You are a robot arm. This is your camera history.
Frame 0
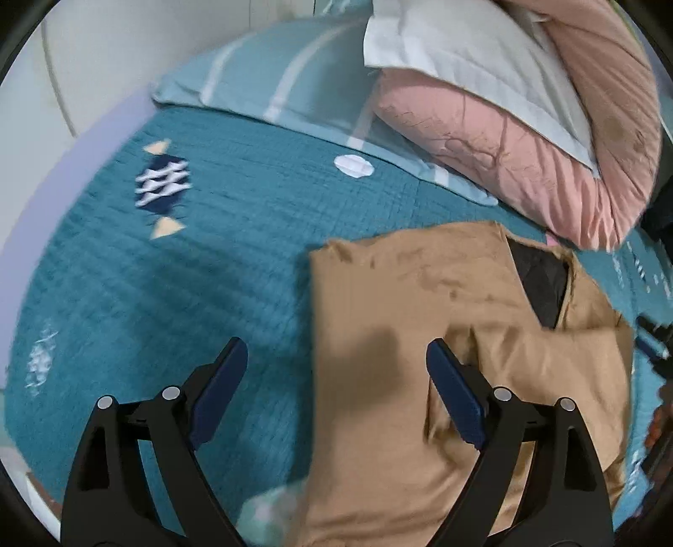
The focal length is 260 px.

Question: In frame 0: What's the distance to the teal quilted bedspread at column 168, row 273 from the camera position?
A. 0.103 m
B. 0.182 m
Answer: B

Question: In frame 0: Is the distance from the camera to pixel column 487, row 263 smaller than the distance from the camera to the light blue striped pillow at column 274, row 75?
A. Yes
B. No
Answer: A

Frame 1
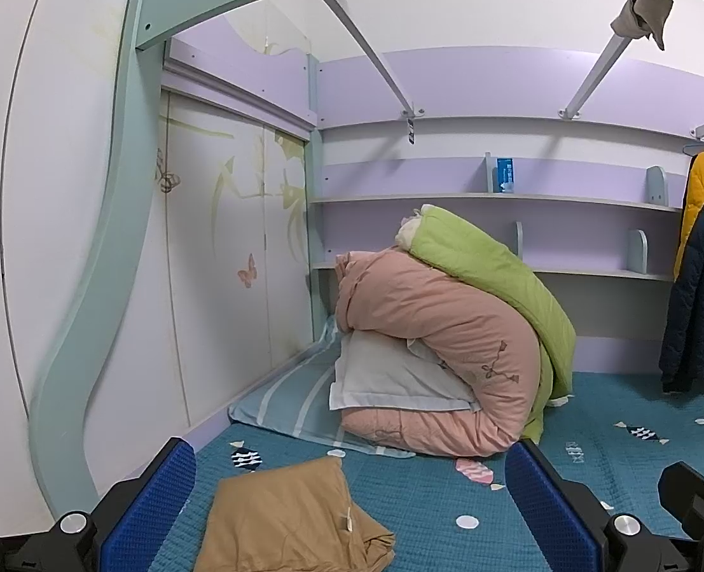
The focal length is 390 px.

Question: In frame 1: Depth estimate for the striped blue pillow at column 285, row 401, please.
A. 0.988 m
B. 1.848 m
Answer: A

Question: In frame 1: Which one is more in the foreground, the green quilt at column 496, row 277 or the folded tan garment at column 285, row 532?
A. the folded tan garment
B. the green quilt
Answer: A

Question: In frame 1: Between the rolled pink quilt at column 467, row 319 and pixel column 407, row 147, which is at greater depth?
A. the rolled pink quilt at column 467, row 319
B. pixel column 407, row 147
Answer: B

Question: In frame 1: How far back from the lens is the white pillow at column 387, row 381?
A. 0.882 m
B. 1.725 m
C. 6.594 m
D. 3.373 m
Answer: A

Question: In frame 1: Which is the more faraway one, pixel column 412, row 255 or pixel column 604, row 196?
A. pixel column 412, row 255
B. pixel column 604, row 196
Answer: B

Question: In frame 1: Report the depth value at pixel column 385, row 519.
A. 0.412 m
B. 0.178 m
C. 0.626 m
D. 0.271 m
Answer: C

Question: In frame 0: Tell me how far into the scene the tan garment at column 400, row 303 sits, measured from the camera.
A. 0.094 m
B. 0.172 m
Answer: B

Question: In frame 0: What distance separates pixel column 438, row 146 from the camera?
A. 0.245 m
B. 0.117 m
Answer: A

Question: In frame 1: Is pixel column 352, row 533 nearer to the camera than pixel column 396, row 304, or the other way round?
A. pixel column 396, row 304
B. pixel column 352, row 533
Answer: B

